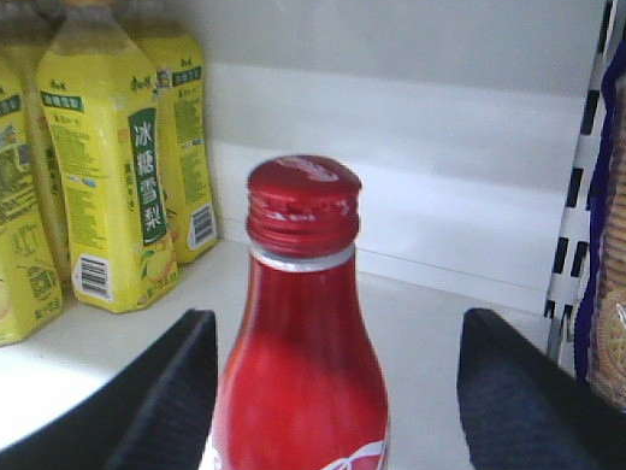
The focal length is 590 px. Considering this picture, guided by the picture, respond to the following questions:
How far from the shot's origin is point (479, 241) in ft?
1.37

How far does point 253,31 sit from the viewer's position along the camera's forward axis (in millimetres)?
438

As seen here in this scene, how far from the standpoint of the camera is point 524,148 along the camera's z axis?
0.39 m

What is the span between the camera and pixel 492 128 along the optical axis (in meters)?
0.39

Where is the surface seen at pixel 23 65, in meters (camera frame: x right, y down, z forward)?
(-0.171, -0.101, 0.359)

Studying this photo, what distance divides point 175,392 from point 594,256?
0.28m

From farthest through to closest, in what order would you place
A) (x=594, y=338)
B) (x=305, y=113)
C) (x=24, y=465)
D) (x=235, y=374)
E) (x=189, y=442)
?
(x=305, y=113), (x=594, y=338), (x=235, y=374), (x=189, y=442), (x=24, y=465)

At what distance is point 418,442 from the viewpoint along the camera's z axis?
1.053 ft

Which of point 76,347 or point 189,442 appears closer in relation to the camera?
point 189,442

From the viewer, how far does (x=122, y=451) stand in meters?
0.07

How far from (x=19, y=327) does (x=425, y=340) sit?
0.842 ft

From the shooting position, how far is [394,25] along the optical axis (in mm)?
394

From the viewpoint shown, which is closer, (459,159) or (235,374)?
(235,374)

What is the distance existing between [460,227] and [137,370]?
1.163 ft

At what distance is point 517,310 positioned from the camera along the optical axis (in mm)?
422

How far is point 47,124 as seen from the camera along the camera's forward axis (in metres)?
0.38

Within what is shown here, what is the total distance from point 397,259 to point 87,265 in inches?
8.57

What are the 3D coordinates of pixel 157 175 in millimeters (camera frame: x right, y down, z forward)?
(-102, -39, 395)

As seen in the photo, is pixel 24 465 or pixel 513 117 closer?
pixel 24 465

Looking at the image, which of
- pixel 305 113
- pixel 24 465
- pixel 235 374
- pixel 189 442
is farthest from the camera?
pixel 305 113

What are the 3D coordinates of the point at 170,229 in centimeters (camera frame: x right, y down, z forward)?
(-10.2, -0.4, 43.4)

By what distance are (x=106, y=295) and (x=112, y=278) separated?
0.049 feet
